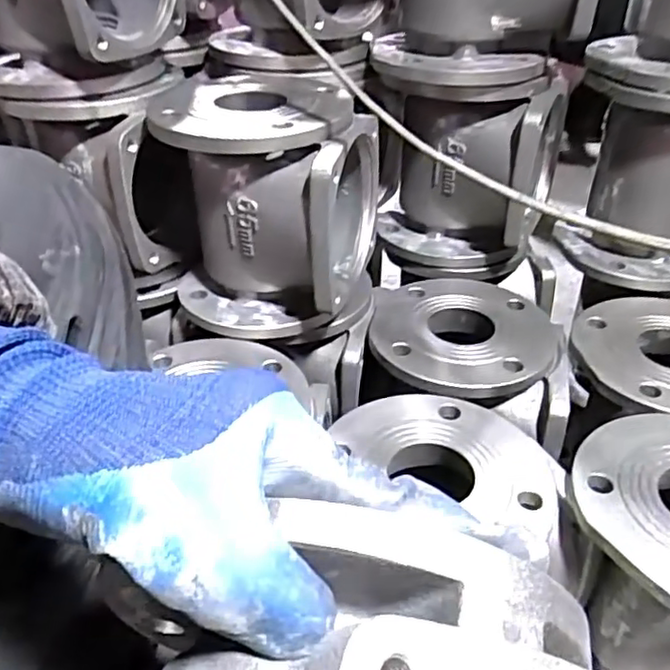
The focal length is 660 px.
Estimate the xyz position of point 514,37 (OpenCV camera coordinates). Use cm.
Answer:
(16.6, -27.6, 61.3)

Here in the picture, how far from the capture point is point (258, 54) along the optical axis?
2.215ft

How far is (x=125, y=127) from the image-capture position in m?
0.60

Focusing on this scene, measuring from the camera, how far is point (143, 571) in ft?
0.55

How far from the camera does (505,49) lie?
2.053ft

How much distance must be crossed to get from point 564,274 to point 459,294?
44.1cm

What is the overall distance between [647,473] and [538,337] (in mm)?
175

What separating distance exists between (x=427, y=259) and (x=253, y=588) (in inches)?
23.17

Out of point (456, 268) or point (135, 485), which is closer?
point (135, 485)

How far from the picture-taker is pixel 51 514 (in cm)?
18.0

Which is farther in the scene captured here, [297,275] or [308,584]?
[297,275]

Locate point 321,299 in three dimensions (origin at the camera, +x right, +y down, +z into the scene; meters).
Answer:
(-0.012, -0.032, 0.587)

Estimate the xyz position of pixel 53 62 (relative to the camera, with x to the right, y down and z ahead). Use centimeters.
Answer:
(-26.0, -25.2, 61.0)

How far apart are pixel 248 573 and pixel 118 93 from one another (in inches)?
21.58

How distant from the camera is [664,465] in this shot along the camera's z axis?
0.49 metres

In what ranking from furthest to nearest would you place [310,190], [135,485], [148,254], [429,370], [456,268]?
[456,268], [148,254], [429,370], [310,190], [135,485]

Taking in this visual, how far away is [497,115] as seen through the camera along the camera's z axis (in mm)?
644

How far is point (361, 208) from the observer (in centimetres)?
67.8

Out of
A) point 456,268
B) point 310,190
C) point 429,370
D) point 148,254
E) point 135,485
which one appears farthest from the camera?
point 456,268

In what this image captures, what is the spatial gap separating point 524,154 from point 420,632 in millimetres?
580

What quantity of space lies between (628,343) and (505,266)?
0.17 m

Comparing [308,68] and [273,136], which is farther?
[308,68]

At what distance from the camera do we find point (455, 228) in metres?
0.72
